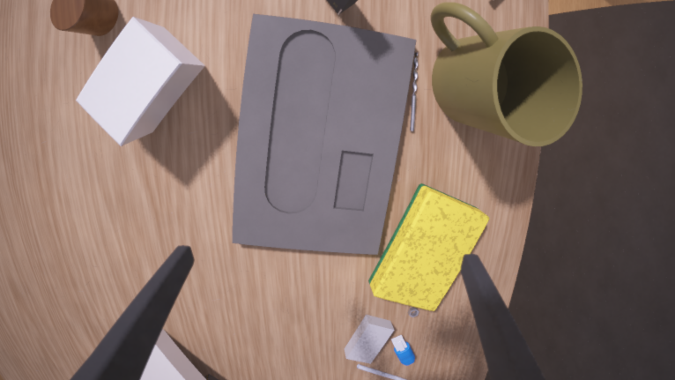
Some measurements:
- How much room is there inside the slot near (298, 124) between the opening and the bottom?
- 4 mm.
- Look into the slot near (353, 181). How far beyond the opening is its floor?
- 4 mm.
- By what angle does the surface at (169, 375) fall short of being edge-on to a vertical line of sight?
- 67°.
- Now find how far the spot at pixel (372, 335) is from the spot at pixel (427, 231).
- 124 mm.
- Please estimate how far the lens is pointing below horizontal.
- 70°.
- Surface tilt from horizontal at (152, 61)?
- 0°.
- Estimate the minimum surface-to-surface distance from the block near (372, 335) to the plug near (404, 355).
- 11 mm.
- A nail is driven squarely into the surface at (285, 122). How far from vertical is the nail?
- 0°.
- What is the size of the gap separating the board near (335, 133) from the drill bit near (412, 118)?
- 3 mm.
